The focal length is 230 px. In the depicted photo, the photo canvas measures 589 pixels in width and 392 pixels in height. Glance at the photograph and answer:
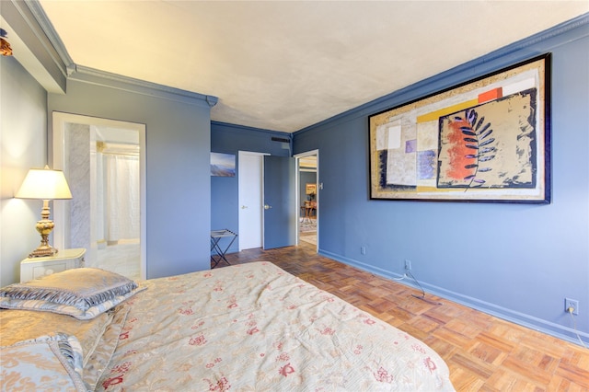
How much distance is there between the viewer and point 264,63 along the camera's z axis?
2496mm

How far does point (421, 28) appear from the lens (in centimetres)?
198

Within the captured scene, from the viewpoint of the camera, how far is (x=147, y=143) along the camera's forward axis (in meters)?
3.01

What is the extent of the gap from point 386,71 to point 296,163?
10.1 feet

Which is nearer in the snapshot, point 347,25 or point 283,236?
point 347,25

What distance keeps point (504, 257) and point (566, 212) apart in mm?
625

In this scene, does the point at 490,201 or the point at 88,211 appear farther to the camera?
the point at 88,211

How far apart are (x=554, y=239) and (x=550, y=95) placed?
49.8 inches

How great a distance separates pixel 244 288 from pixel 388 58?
2598mm

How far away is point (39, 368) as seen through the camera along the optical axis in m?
0.67

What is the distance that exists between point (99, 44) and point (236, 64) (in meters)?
1.25

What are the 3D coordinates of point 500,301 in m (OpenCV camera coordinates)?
(2.08, 1.06, 2.35)

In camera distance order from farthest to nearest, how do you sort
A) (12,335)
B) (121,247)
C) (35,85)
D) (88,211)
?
(121,247), (88,211), (35,85), (12,335)

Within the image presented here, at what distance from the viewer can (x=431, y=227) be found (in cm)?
292

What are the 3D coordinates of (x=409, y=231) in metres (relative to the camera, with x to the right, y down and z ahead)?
(1.56, 0.48, 3.15)

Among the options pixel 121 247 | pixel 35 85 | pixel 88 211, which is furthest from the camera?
pixel 121 247

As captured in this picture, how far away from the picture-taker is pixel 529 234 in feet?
7.13

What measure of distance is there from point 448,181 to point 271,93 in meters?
2.53

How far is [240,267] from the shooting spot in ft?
7.18

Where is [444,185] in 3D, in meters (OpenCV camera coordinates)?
(1.76, -0.12, 2.74)

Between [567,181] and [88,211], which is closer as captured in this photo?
[567,181]

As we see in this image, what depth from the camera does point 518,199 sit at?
2.20m

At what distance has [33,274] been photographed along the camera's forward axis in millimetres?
1862
